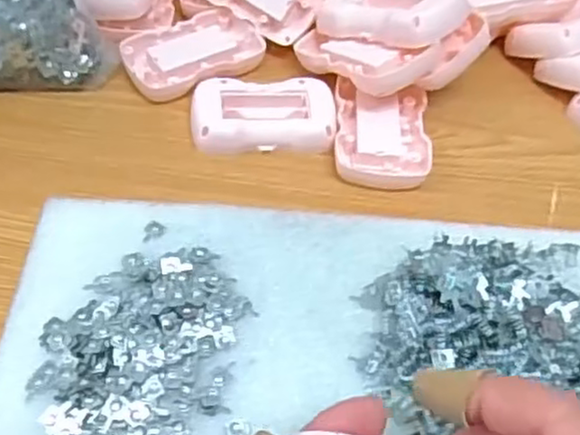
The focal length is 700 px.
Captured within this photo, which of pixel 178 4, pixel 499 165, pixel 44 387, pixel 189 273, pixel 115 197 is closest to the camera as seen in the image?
pixel 44 387

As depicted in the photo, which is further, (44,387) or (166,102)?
(166,102)

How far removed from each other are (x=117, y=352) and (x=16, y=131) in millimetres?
178

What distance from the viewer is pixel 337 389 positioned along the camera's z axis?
0.320 meters

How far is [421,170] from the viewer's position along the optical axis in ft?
1.343

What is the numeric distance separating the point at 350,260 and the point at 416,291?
41 millimetres

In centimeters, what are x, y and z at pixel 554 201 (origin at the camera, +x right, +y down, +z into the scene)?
(15.3, -0.9, 41.9)

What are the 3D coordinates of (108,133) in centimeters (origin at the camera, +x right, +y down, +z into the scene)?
(-11.0, -5.1, 42.1)

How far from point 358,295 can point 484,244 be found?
0.074 metres

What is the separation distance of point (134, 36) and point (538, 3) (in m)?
0.267

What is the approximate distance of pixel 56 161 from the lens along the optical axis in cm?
40.4

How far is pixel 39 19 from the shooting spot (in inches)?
15.83

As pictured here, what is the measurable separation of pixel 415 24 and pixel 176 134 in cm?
15.3

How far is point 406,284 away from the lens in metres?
0.343

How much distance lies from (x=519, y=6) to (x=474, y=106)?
75 mm

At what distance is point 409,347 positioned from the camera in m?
0.322

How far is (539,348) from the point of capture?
0.310 m

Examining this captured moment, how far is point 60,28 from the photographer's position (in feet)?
1.353

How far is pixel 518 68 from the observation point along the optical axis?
49.4 centimetres

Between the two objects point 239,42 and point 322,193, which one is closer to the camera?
point 322,193

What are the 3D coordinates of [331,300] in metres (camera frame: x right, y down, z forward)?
(0.020, 0.041, 0.349)

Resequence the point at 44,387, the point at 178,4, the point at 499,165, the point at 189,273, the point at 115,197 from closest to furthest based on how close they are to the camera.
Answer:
the point at 44,387
the point at 189,273
the point at 115,197
the point at 499,165
the point at 178,4

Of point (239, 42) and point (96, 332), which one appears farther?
point (239, 42)
